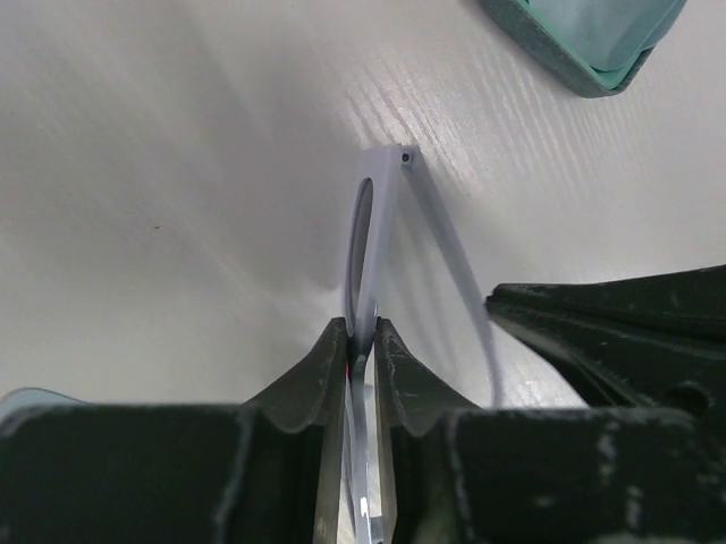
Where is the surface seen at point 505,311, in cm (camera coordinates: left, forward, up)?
(-4.4, 13.9, -1.2)

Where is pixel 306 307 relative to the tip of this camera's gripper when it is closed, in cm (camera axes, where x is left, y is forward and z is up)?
(2.0, 1.6, 0.5)

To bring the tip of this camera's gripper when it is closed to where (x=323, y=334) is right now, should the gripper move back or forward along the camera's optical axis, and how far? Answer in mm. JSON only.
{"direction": "back", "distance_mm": 21}

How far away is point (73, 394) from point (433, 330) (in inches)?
5.26

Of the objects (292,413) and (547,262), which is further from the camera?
(547,262)

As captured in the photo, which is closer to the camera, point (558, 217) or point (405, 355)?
point (405, 355)

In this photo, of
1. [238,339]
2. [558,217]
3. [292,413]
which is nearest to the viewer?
[292,413]

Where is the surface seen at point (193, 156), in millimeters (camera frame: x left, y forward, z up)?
(56, 143, 38)

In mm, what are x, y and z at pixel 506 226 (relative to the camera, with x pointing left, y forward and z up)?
(-57, 180, 20)

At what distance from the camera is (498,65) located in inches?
6.41

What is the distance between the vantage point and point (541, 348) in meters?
0.13

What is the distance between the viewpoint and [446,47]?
156 mm

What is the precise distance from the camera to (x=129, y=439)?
0.109 ft

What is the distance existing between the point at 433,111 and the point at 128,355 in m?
0.14

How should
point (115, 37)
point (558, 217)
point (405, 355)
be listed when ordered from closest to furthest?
1. point (405, 355)
2. point (115, 37)
3. point (558, 217)

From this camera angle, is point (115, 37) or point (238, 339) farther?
point (238, 339)

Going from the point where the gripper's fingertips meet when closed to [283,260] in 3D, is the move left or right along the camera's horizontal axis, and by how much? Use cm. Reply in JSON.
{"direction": "left", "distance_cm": 2.8}

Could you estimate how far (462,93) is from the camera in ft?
0.53

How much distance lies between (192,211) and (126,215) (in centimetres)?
2.0

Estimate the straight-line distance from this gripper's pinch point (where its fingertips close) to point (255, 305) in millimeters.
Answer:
40

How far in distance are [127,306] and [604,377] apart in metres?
0.14

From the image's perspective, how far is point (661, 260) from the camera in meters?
0.21

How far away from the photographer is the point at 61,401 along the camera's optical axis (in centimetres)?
15.0

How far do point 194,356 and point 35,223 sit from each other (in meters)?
0.07

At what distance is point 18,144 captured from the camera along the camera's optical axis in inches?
5.11

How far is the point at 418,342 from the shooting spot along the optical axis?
0.598 feet

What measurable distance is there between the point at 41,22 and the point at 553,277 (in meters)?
0.20
